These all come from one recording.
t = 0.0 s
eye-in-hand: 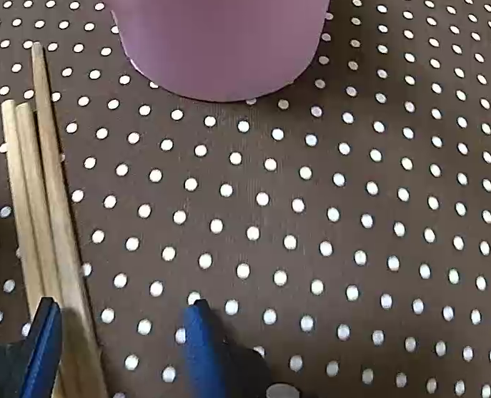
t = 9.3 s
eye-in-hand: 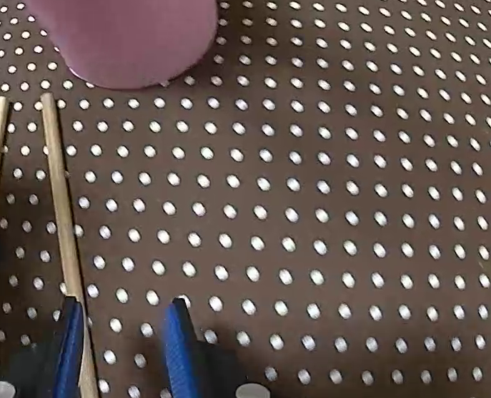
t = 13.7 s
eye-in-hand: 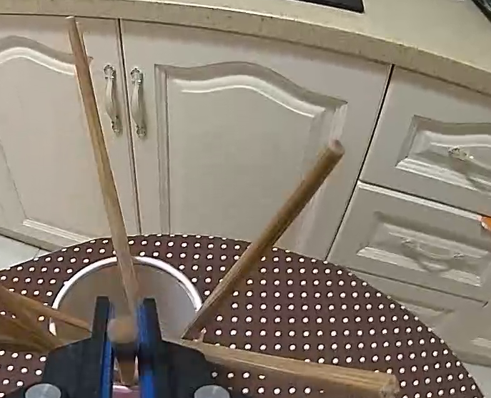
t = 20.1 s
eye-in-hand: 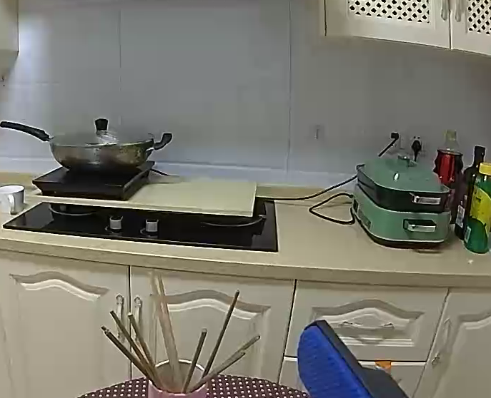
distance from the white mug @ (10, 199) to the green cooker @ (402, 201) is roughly 109.1 centimeters
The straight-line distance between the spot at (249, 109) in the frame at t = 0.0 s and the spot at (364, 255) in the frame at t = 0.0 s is 5.9 centimeters.
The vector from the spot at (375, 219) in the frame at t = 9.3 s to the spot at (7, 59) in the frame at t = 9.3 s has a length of 19.1 centimeters.
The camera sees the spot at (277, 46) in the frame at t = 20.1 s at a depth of 139.9 centimeters.
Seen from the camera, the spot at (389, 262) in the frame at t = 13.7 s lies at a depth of 82.8 centimeters.
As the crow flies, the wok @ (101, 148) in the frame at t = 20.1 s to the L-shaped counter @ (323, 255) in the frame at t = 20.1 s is 64.2 centimeters.
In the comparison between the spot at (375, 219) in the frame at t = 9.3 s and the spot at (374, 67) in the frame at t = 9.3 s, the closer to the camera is the spot at (375, 219) in the frame at t = 9.3 s.
